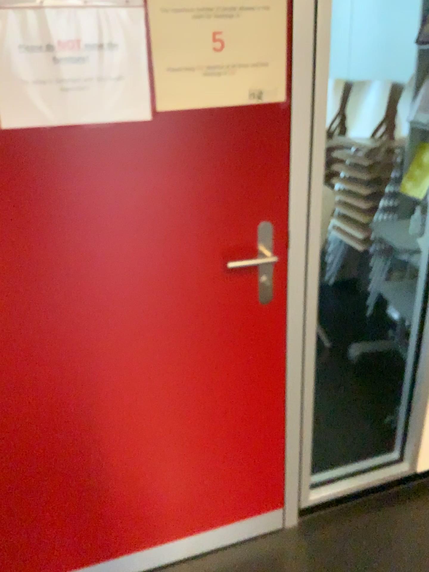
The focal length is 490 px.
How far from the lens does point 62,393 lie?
48.5 inches

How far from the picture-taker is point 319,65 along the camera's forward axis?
110 cm

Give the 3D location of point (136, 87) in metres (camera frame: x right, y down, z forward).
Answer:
(-0.16, -0.40, 1.00)

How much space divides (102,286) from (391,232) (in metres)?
1.96

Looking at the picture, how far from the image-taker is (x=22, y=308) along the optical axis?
3.67 feet

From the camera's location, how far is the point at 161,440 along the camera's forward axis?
1.39m

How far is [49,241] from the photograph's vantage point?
108 cm

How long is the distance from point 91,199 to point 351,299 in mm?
2445

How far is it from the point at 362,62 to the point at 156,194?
2.28 metres

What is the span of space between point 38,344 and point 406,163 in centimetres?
223

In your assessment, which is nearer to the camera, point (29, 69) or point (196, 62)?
point (29, 69)

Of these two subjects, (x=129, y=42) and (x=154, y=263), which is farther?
(x=154, y=263)

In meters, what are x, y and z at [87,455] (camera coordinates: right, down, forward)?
(-0.35, 0.48, 1.33)

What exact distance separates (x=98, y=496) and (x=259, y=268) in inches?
31.8

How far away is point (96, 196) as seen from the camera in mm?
1070

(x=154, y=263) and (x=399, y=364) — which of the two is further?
(x=399, y=364)

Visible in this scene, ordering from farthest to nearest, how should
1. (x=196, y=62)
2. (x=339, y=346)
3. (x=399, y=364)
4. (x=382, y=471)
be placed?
(x=339, y=346) → (x=399, y=364) → (x=382, y=471) → (x=196, y=62)

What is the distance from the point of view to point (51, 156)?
1010 mm

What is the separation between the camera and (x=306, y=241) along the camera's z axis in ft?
4.18

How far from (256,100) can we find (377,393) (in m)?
1.72

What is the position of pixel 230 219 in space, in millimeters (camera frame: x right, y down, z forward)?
(41, -149, 1190)

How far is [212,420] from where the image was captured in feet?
4.66

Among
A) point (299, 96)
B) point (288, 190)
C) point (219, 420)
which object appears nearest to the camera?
point (299, 96)
